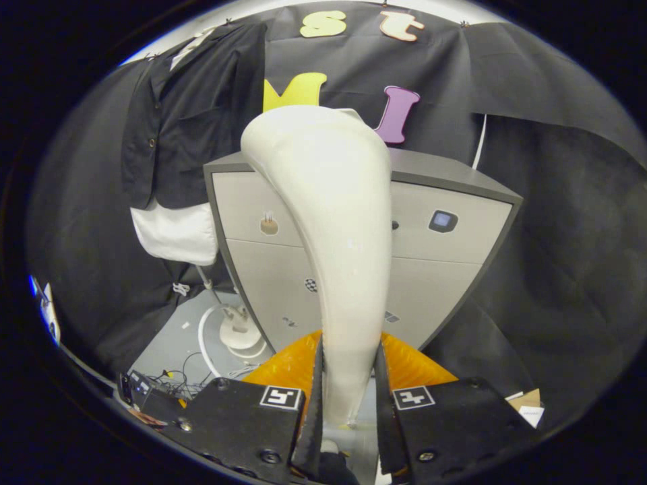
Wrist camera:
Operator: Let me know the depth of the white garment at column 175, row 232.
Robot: 44.2 cm.
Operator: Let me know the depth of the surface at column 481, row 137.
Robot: 62.2 cm.
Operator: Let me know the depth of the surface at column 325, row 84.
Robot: 62.3 cm.
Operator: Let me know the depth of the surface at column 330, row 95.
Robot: 65.7 cm.
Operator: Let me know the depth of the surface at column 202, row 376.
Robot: 80.9 cm.
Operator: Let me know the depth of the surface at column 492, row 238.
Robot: 29.8 cm.
